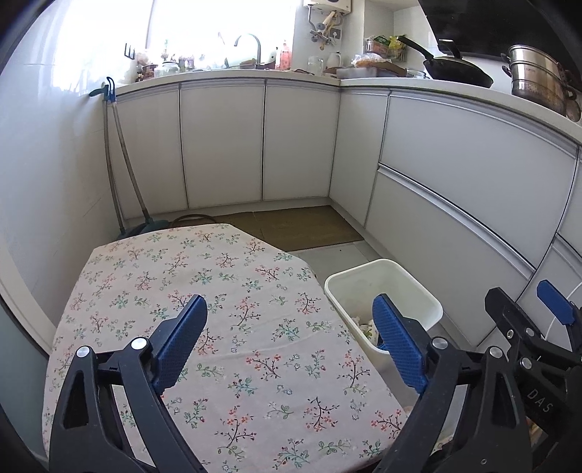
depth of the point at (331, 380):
28.6cm.
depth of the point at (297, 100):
95.3cm.
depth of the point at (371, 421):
22.2cm.
